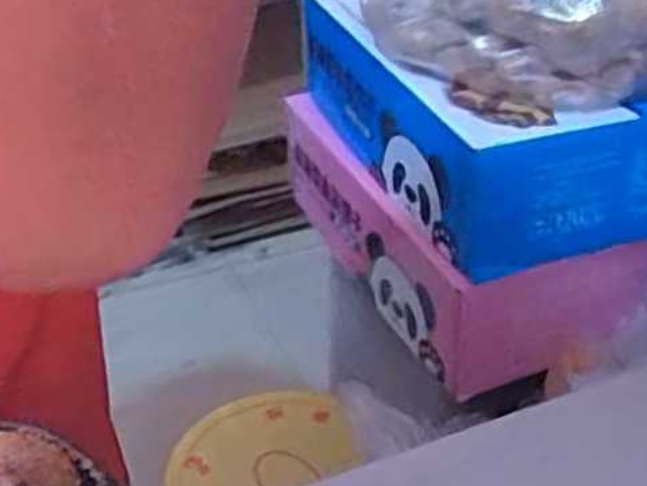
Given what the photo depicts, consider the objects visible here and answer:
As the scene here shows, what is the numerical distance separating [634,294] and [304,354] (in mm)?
970

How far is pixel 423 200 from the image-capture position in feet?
2.614

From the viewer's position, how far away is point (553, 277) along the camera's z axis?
31.61 inches

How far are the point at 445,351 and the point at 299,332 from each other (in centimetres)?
88.7

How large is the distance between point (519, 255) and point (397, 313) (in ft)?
0.514

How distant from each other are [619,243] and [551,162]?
0.305 feet

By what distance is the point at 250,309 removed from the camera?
174.1 cm

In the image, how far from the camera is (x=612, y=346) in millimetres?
750

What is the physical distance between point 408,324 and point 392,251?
0.225 feet

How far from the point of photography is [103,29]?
0.588ft

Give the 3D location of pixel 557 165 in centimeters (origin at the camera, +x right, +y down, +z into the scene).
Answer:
(18.7, -6.1, 74.2)

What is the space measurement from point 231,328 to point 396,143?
3.232ft

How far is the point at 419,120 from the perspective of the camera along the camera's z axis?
0.787 meters

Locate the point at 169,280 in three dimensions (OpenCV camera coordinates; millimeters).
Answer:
(-291, 75, 1816)

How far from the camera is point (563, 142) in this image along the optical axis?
2.454 ft

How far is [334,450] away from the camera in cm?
106.2

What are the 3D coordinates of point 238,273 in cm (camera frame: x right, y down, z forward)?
(-15.6, 6.0, 176.0)

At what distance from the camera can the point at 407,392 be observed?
33.39 inches
